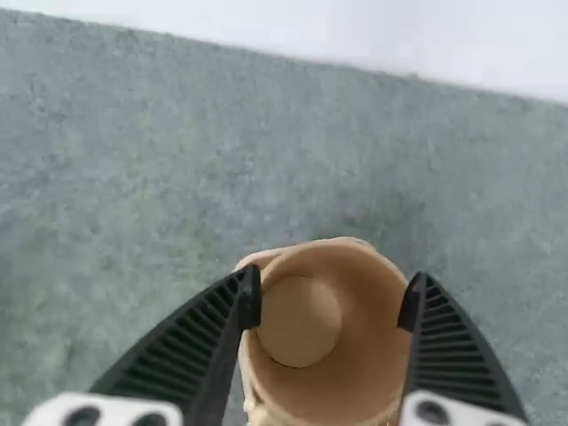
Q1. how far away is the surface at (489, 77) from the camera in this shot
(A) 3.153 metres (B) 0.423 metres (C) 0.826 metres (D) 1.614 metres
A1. (B)

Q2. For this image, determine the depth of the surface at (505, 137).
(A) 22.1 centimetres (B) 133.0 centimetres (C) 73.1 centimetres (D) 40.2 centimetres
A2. (D)

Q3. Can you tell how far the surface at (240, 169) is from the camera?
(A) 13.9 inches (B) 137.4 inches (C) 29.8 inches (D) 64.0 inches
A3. (A)

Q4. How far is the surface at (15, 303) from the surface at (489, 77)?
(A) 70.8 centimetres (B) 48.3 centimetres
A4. (B)

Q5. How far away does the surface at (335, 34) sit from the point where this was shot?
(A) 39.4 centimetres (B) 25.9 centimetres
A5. (A)

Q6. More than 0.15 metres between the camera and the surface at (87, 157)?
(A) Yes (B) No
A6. (A)

